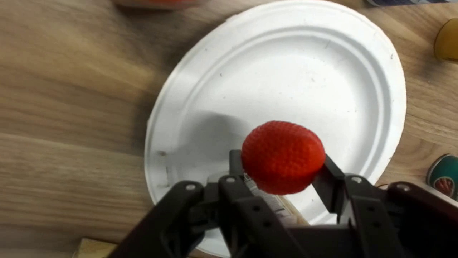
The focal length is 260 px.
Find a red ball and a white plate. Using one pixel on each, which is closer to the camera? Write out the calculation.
Red ball: at (283, 155), depth ≈ 13.7 cm
White plate: at (296, 63), depth ≈ 19.8 cm
Compare the depths: 13.7 < 19.8
Answer: red ball
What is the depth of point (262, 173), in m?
0.142
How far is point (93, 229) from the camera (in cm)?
20.1
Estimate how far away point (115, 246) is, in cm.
20.7
